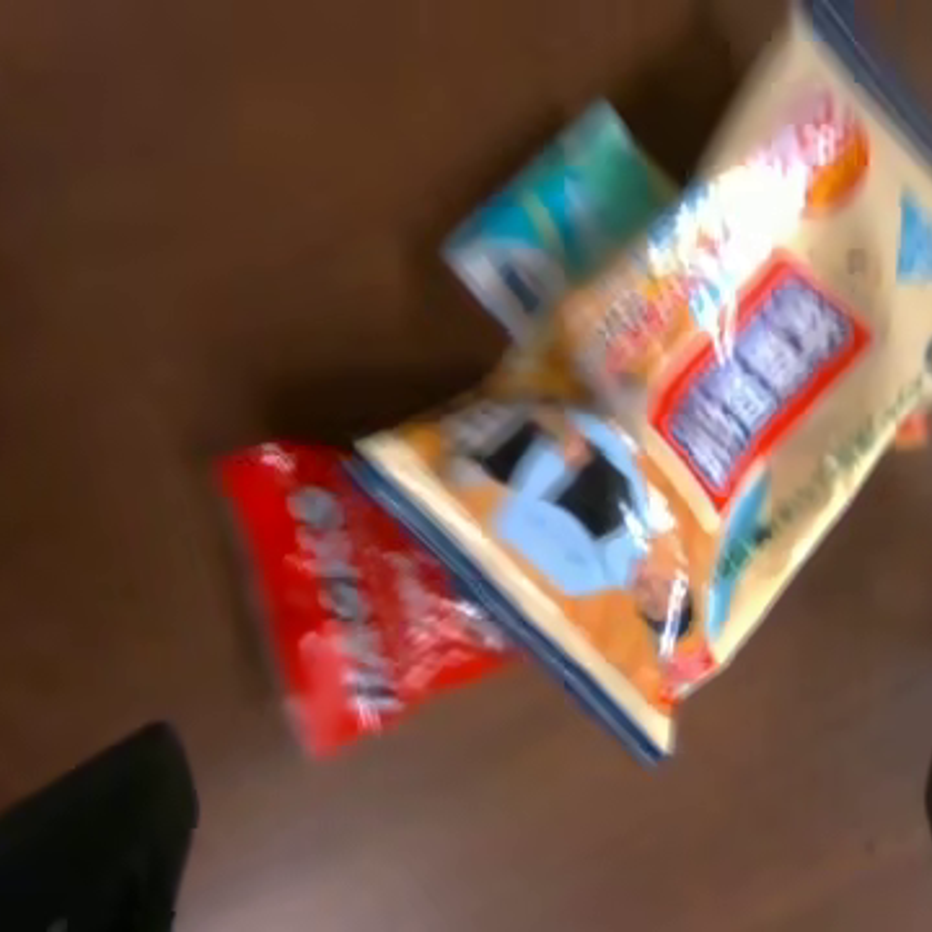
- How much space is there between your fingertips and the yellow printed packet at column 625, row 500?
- The yellow printed packet at column 625, row 500 is 16.0 cm away.
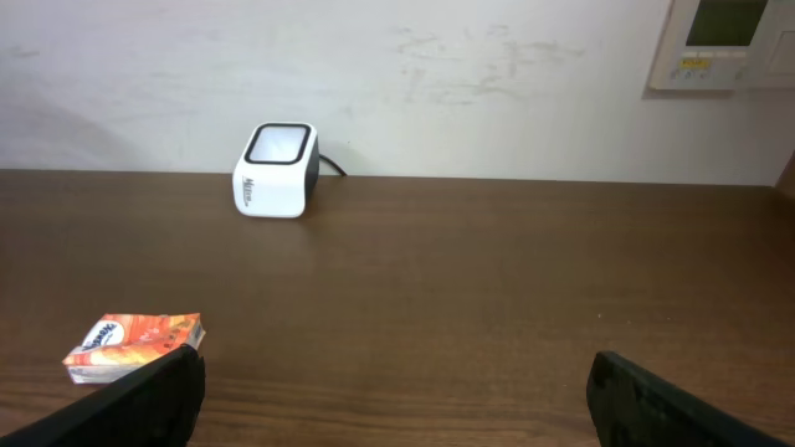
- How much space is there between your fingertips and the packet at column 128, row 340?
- The packet at column 128, row 340 is 27.9 cm away.
